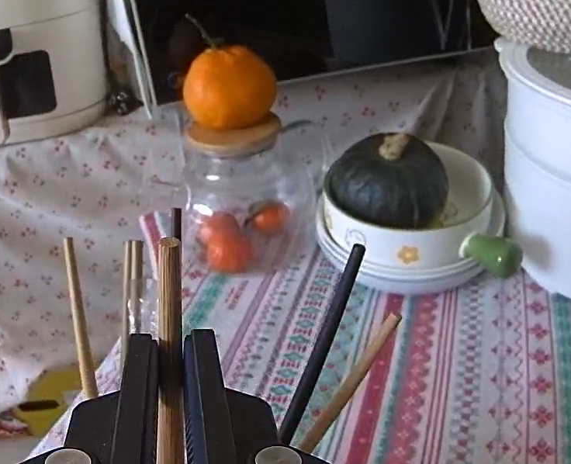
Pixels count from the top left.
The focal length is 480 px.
Between the squash at [391, 183] and the spot at pixel [102, 148], the one that comes first in depth is the squash at [391, 183].
Taking depth into account, the spot at pixel [284, 203] and the squash at [391, 183] are 14.4 cm apart.
The estimated distance from the spot at pixel [438, 167] to the spot at pixel [379, 436] is 22.7 cm.
The spot at pixel [8, 91] lies at roughly 57.8 cm from the camera.
The spot at pixel [379, 436] has a depth from the camera of 37.7 cm.
The estimated depth of the spot at pixel [358, 1] from the camera is 59.6 cm.
